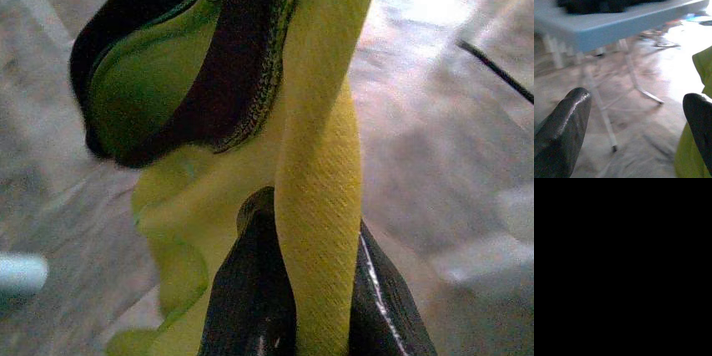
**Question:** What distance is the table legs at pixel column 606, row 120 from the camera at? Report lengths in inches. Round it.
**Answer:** 39 in

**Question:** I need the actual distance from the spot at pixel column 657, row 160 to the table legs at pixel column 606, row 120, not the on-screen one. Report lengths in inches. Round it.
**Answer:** 16 in

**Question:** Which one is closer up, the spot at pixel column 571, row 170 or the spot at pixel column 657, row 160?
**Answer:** the spot at pixel column 571, row 170

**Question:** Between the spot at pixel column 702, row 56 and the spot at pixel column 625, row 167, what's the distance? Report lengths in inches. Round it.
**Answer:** 26 in

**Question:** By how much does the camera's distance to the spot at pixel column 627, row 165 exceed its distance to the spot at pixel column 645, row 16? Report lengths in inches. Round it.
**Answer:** 17 in

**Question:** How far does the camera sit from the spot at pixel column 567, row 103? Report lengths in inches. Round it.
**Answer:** 3 in

